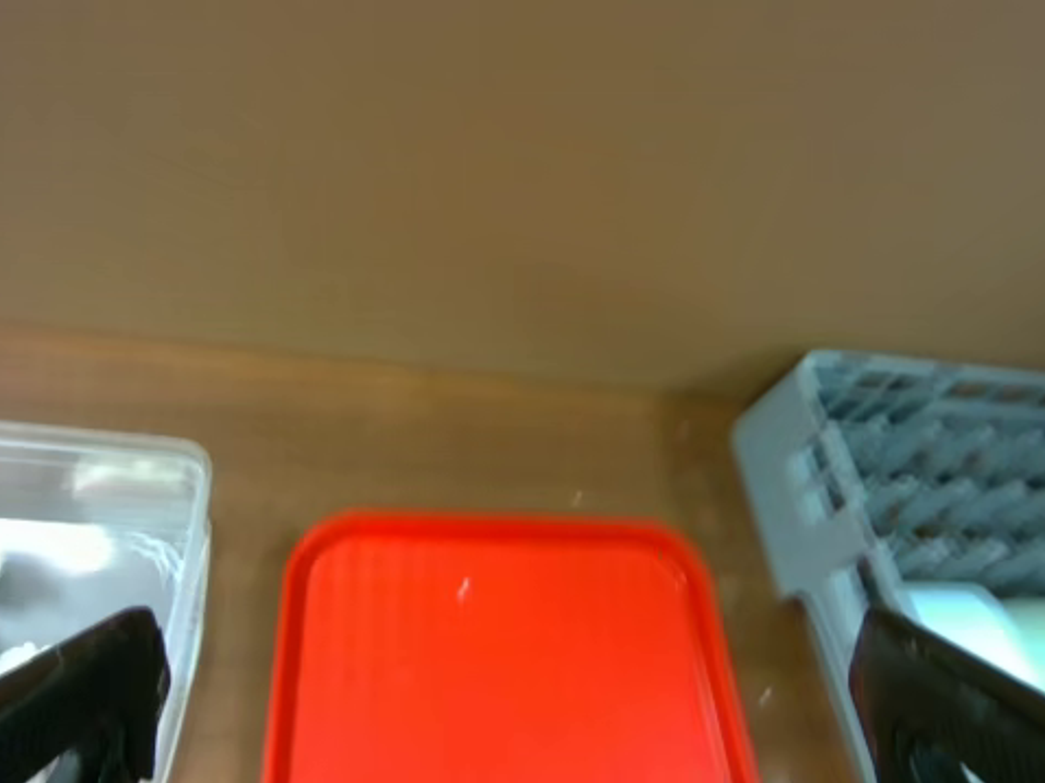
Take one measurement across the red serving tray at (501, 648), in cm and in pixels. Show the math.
Physical span ≈ 29.8 cm
Edge pixels: (276, 649), (724, 649)
Span in pixels = 724 - 276 = 448 px
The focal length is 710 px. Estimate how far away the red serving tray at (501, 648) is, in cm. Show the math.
Depth = focal length · physical span / span in pixels = 710 · 29.8 / 448 = 47.2 cm
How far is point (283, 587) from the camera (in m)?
0.45
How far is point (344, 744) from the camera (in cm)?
41.5
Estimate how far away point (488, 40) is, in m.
0.36
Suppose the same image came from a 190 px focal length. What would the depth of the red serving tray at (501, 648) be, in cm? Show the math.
Depth = focal length · physical span / span in pixels = 190 · 29.8 / 448 = 12.6 cm
